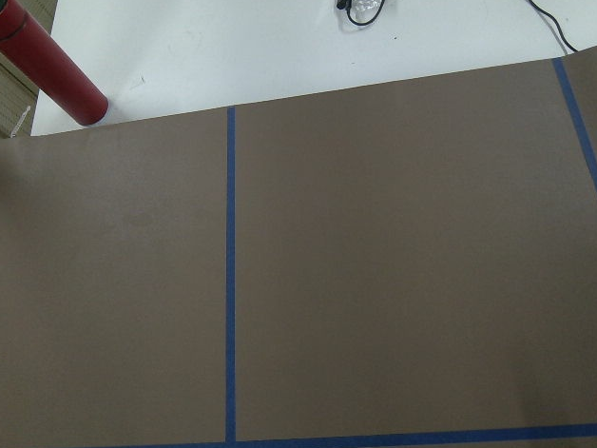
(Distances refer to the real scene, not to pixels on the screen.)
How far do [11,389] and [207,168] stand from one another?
0.33m

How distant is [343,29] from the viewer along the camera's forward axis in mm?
727

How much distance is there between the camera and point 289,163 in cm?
53.6

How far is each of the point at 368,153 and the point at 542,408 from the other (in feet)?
1.02

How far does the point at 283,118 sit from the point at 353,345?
0.29 meters

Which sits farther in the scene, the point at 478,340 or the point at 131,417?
the point at 131,417

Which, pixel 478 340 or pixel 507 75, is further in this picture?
pixel 507 75

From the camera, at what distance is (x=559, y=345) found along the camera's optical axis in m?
0.42

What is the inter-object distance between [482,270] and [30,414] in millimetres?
506

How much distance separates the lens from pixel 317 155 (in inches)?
20.99

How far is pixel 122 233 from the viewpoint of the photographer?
0.54 metres

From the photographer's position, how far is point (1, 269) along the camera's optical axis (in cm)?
55.0

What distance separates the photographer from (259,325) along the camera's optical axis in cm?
47.1

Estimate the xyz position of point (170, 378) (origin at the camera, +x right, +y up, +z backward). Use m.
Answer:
(-0.135, -0.163, -0.467)

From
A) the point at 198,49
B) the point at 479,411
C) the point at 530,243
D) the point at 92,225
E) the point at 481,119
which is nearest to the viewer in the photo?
the point at 479,411

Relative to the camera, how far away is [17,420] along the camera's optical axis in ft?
1.57

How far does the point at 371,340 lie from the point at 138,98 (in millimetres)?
560

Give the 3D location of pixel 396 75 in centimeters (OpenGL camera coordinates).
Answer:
(15.1, 22.7, -67.9)

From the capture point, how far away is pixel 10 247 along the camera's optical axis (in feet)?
1.84

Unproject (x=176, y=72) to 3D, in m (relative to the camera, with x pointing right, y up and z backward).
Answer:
(-0.207, 0.256, -0.750)

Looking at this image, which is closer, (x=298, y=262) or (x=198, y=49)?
(x=298, y=262)

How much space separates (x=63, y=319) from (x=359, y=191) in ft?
1.23

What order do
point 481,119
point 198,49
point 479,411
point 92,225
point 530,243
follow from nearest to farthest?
point 479,411, point 530,243, point 481,119, point 92,225, point 198,49
